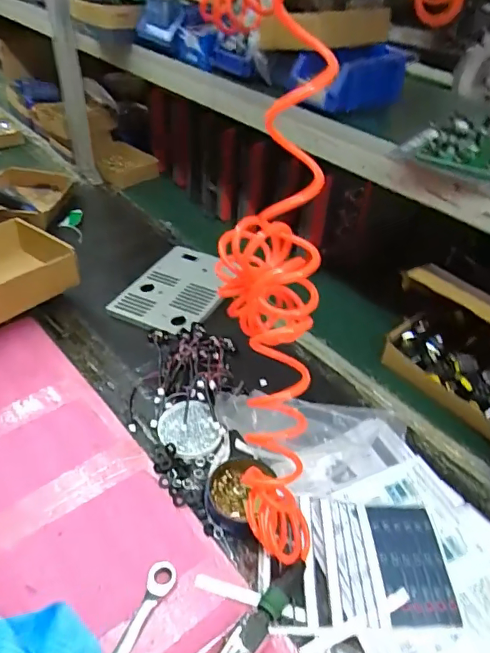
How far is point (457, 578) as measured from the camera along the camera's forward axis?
1.995ft

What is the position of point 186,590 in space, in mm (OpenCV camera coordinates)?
(-70, 316, 582)

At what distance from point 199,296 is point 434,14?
702mm

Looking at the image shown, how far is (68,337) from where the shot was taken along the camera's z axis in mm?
939

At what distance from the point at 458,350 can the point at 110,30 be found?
3.283ft

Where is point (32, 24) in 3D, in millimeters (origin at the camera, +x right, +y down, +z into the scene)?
(-678, -966, 1559)

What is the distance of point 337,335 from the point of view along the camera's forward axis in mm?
1001

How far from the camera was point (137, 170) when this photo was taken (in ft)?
5.086

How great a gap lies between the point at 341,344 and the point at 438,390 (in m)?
0.237

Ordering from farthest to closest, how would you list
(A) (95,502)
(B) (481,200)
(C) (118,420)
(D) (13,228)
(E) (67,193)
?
(E) (67,193), (D) (13,228), (C) (118,420), (A) (95,502), (B) (481,200)

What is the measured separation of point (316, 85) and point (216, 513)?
533 mm

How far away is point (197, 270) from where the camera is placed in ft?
3.609

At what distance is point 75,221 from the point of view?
1.303 m

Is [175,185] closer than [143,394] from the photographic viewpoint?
No

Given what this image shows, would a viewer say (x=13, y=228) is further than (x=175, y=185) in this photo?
No

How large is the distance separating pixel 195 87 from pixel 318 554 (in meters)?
0.826

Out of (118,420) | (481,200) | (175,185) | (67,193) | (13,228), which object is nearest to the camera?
(481,200)

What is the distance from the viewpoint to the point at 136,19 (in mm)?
1030

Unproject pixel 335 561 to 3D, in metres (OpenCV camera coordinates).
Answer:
(0.114, 0.296, 0.614)

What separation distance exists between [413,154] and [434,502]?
0.481 m

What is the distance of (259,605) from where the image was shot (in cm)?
55.3

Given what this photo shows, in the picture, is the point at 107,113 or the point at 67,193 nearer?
the point at 67,193

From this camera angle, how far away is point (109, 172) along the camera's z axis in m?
1.564
